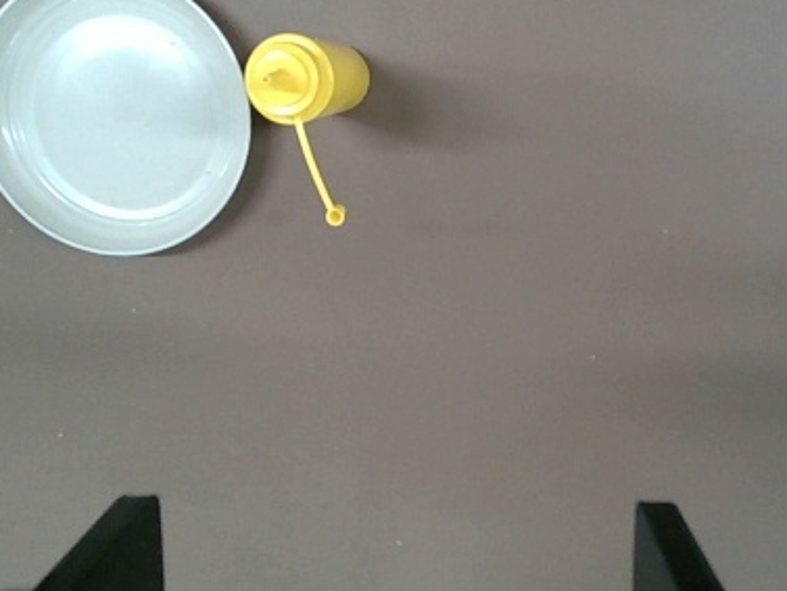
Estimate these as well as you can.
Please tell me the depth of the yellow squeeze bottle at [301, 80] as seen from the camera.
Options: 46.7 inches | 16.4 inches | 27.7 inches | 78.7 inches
16.4 inches
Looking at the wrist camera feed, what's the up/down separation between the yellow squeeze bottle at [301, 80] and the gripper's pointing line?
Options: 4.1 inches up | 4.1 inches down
4.1 inches up
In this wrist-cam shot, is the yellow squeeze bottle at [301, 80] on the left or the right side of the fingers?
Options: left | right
left
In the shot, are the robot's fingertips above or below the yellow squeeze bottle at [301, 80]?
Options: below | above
below
